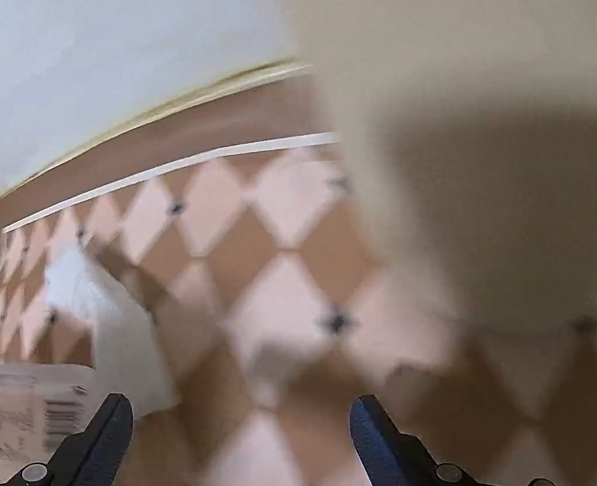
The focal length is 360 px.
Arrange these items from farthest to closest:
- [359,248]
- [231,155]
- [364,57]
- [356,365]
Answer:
1. [231,155]
2. [359,248]
3. [356,365]
4. [364,57]

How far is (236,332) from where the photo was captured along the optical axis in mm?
186

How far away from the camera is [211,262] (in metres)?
0.216

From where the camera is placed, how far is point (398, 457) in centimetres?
7.5

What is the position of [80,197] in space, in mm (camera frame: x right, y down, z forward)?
(-217, -53, 319)

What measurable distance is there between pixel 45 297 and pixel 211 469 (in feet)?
0.791

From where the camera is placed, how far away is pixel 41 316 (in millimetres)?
264

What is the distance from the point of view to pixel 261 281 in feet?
0.643

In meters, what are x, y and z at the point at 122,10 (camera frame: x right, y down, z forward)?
(-0.101, -0.154, 0.175)

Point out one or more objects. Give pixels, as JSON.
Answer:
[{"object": "cabinet", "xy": [477, 113]}]

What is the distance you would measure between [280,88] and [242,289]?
0.438ft

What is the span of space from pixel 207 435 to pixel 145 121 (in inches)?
9.35

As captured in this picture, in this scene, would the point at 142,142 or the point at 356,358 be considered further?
the point at 142,142

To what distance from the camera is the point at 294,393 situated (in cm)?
15.9

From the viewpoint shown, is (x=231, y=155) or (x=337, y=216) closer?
(x=337, y=216)

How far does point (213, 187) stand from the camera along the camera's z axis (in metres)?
0.247

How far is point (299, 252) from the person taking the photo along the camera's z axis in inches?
7.75
